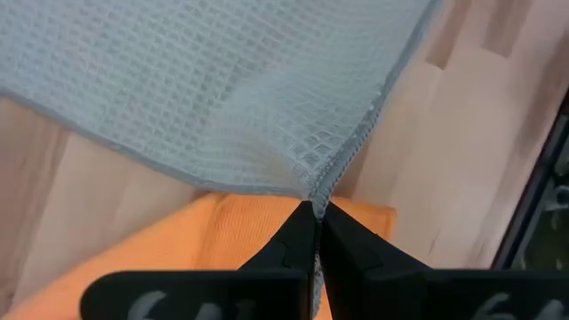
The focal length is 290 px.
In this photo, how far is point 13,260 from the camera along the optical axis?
19.0 cm

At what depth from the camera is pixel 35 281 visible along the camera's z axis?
0.193 metres

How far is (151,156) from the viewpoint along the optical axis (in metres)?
0.190

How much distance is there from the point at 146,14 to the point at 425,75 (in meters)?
0.193

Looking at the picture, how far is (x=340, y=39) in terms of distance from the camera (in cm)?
19.3

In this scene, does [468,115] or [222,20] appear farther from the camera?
[468,115]

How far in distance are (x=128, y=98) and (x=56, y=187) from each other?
0.077 metres

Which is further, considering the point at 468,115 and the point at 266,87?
the point at 468,115

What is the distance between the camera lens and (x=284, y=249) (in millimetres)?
67

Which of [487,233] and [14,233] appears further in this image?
[487,233]

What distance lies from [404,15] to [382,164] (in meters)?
0.103

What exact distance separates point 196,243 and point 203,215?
0.73 inches

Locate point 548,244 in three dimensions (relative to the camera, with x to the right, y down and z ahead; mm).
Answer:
(208, 65, 226)

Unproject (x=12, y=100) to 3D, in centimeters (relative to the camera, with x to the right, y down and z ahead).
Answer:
(-17.4, -4.0, 18.1)

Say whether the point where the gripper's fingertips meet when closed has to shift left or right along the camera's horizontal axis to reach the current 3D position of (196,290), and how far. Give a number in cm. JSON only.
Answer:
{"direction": "left", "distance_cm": 2.1}

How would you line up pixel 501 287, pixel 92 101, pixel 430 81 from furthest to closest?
pixel 430 81 → pixel 92 101 → pixel 501 287

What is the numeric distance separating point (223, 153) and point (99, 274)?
0.380 feet

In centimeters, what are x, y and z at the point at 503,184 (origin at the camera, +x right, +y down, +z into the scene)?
(16.7, 1.7, 22.0)

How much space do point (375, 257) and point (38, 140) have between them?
22.1 centimetres

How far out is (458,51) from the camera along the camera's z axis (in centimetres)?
20.7

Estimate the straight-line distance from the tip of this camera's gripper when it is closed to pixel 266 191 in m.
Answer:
0.079

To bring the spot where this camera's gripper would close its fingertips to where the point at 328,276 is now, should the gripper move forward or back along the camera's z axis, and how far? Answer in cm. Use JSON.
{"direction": "back", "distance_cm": 2.4}

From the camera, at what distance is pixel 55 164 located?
18.7 centimetres

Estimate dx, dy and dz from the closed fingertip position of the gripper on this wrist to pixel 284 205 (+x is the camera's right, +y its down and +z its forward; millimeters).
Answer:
(-11, 9, 81)

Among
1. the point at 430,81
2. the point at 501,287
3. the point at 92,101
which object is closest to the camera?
the point at 501,287

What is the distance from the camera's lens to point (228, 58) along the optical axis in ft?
0.616

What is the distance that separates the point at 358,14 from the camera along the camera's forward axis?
0.193 metres
